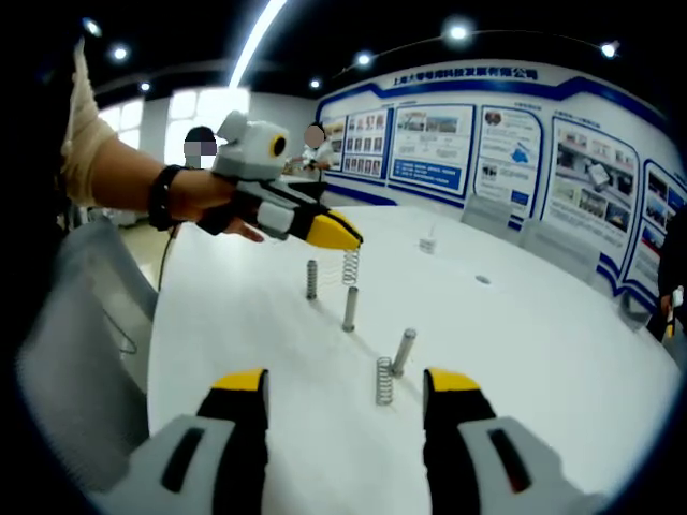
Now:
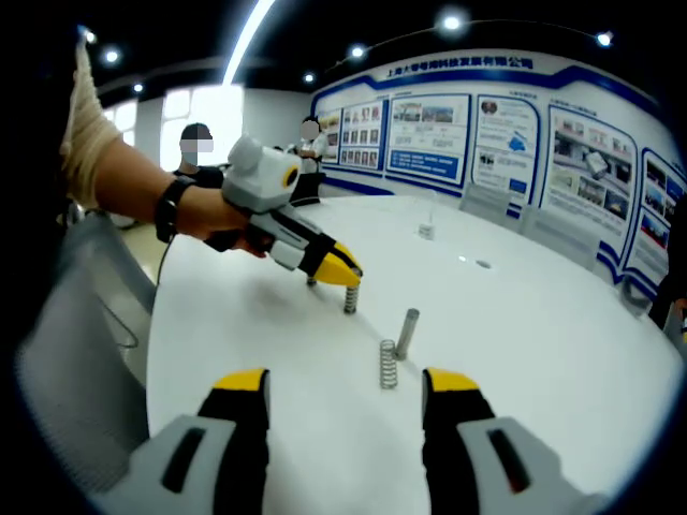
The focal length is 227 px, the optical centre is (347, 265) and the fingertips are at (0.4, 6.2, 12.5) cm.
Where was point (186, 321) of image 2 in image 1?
[187, 326]
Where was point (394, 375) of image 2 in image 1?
[390, 392]
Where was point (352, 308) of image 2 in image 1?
[351, 325]
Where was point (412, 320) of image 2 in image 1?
[409, 339]
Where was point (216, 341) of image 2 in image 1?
[216, 349]
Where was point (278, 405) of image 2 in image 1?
[277, 407]
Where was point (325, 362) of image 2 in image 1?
[323, 376]
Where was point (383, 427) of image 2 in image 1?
[378, 441]
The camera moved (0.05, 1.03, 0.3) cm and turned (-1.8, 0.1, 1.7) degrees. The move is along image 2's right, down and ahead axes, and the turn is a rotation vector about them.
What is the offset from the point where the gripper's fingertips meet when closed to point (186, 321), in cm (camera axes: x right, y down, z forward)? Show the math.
In image 1: (187, 326)
Lens distortion: too large to triangulate
Depth by eye: about 21.7 cm
Right of the camera: about -19.4 cm
Down from the camera: about 6.7 cm
Offset = (right, down, depth) - fingertips = (-19.4, 6.7, 21.7) - (0.4, 6.2, 12.5) = (-19.8, 0.5, 9.2) cm
Is that point where the fingertips would close? no
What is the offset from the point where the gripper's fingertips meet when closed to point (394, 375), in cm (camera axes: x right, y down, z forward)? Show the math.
In image 1: (390, 392)
Lens distortion: too large to triangulate
Depth by eye: about 18.6 cm
Right of the camera: about 4.3 cm
Down from the camera: about 10.0 cm
Offset = (right, down, depth) - fingertips = (4.3, 10.0, 18.6) - (0.4, 6.2, 12.5) = (3.9, 3.8, 6.1) cm
Is that point where the fingertips would close? no
